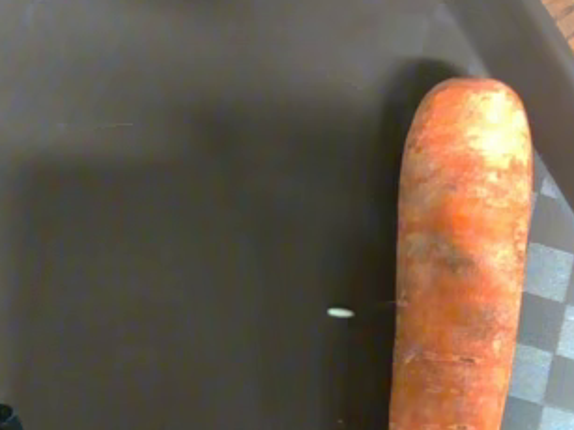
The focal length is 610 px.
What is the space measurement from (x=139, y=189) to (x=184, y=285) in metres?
0.03

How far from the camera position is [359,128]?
15.4cm

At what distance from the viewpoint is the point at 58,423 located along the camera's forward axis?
5.63 inches

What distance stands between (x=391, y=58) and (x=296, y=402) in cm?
9.0

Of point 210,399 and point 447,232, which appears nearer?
point 447,232

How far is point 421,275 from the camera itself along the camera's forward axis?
12.3 centimetres

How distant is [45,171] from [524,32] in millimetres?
126

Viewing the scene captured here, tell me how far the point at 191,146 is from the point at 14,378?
0.07m

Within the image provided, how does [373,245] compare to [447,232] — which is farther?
[373,245]

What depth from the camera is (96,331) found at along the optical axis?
0.15 m

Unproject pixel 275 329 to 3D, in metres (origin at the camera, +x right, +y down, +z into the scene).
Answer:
(-0.003, 0.028, 0.146)

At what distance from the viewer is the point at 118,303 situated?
0.15 m

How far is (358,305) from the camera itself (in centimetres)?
14.7

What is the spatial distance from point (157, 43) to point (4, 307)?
7.6cm

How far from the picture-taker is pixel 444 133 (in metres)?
0.12

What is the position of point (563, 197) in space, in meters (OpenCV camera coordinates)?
(0.069, -0.004, 0.149)

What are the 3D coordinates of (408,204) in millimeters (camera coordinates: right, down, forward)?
(26, -2, 127)

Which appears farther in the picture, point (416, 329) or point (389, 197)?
point (389, 197)

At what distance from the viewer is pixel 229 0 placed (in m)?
0.16

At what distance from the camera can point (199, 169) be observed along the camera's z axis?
15.3cm
